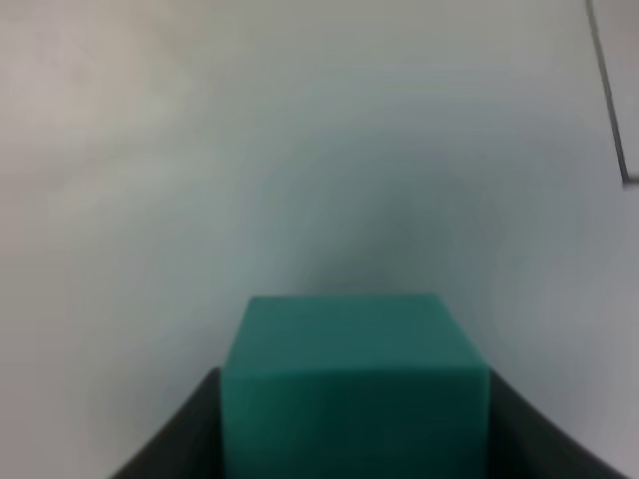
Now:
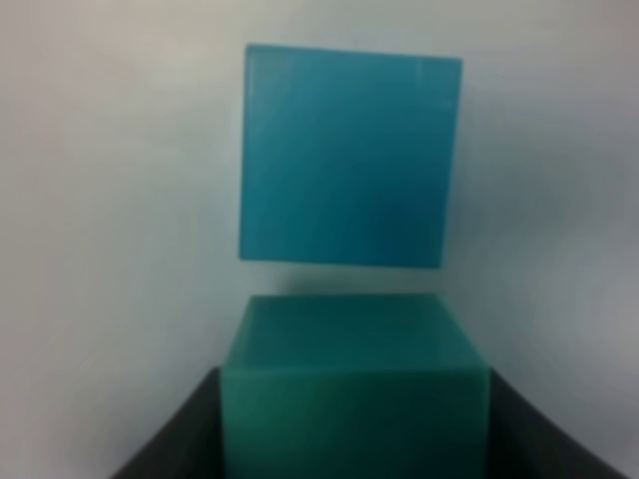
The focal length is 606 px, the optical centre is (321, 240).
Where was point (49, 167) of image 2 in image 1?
out of view
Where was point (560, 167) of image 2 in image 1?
out of view
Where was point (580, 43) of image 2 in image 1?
out of view
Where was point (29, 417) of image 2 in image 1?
out of view
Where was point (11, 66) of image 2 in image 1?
out of view
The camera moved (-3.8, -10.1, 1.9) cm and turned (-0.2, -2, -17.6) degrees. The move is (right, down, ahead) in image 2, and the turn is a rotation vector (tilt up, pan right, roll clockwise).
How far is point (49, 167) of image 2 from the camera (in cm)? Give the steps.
Match in image 1: out of view, so can't triangulate
Estimated depth ≈ 14.7 cm
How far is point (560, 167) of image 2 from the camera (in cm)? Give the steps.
Match in image 1: out of view, so can't triangulate
Estimated depth ≈ 15.7 cm
